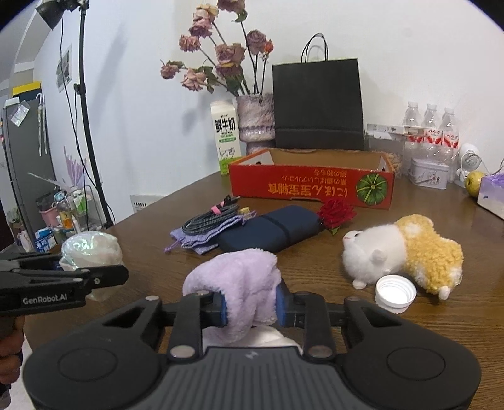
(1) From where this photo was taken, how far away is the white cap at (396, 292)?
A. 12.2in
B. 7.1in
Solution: B
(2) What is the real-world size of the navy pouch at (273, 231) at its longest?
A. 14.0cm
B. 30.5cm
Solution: A
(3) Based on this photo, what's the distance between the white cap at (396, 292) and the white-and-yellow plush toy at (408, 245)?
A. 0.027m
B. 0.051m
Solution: B
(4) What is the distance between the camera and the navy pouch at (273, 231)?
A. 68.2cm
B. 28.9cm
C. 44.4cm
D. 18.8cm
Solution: B
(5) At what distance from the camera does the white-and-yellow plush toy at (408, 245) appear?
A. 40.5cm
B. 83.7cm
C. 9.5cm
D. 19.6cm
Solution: D
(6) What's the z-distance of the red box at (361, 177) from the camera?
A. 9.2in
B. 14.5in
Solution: B
